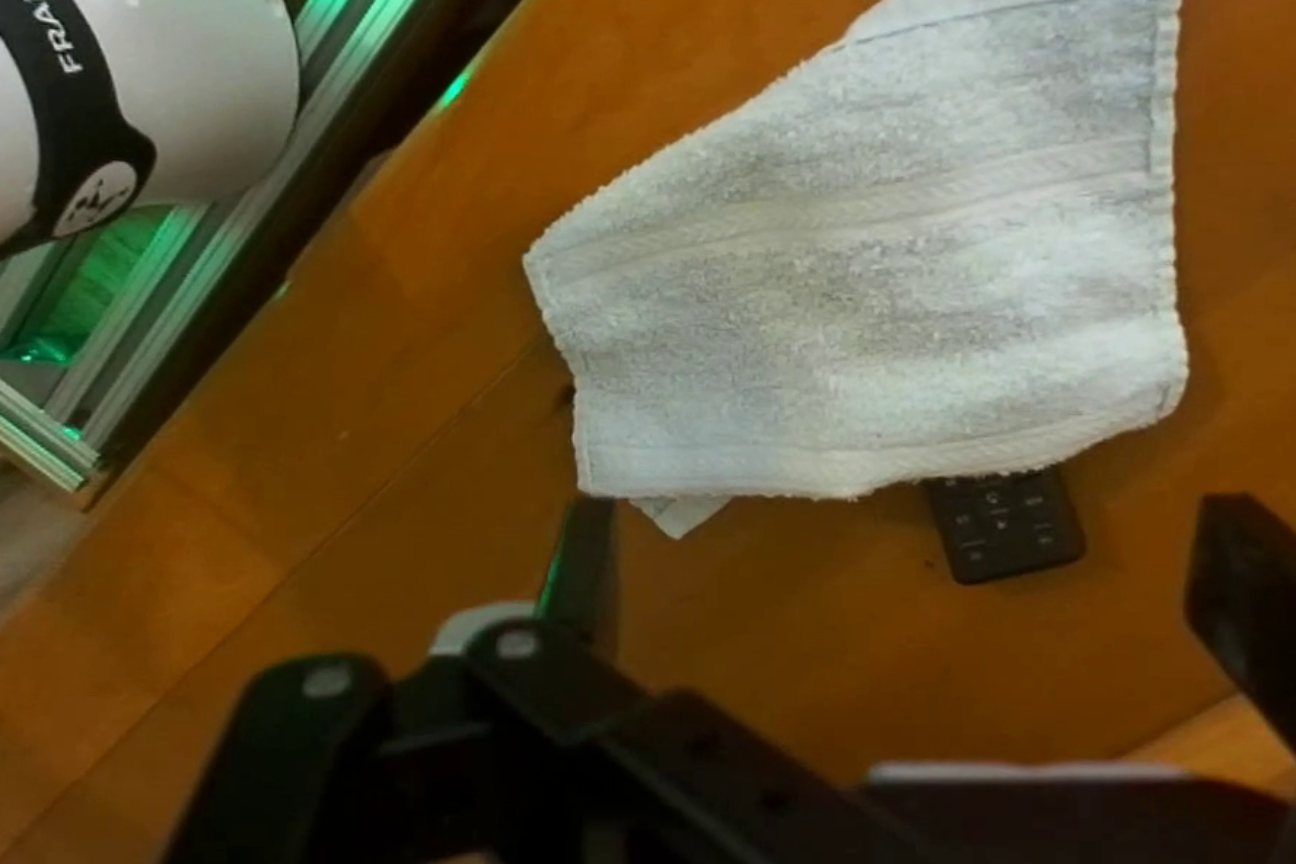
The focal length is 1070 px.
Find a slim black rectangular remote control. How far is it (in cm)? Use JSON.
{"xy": [1010, 538], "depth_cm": 40.3}
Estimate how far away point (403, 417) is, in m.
0.449
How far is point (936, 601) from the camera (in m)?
0.448
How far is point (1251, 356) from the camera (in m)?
0.378
